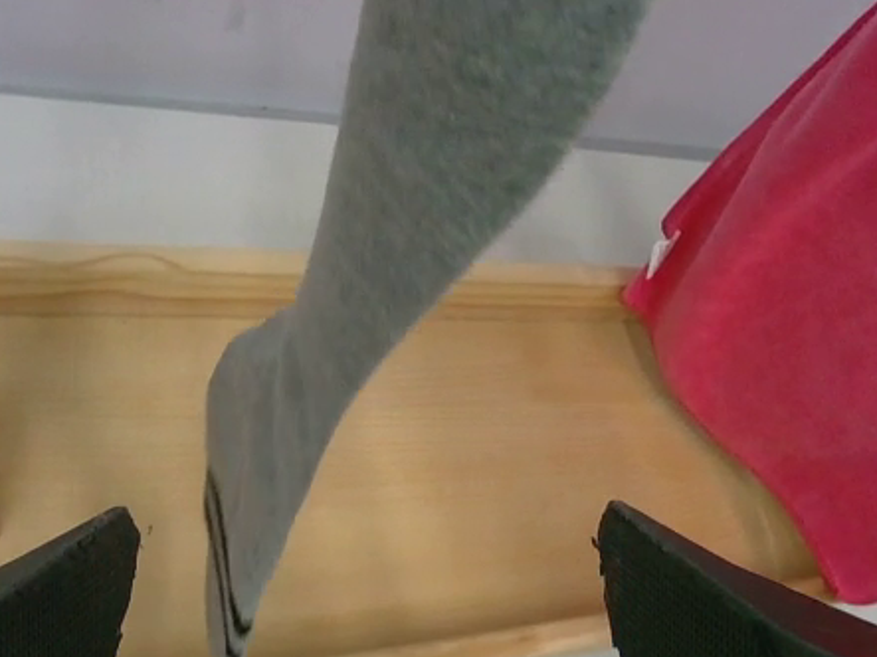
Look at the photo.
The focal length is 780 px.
Operator: Left or right: where is the small white tag relative to the jaws? Tell me briefly.
Robot: Right, as far as I can tell.
Operator: Current distance from fingertips to the red towel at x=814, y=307? Tell me briefly.
Robot: 37.9 cm.
Operator: Tell me how much farther the gripper must advance to line up with the small white tag. Tell me briefly.
Robot: 29.8 cm along the approach axis.
